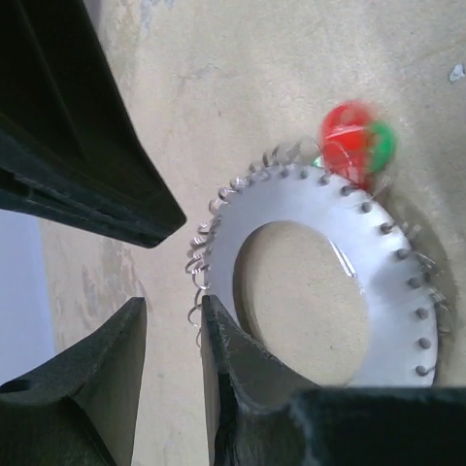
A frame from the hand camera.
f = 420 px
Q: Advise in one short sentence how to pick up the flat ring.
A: Grip the flat band between its inner and outer edges, avoiding the wire loops and pegs along the rim.
Q: Range to the thing at (356, 146) (cm)?
A: around 17.5 cm
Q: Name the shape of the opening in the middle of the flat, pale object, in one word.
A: Round
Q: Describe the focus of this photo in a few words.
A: Slightly soft and blurry
Q: the thing at (356, 146), width
Answer in cm.
A: around 3.6 cm
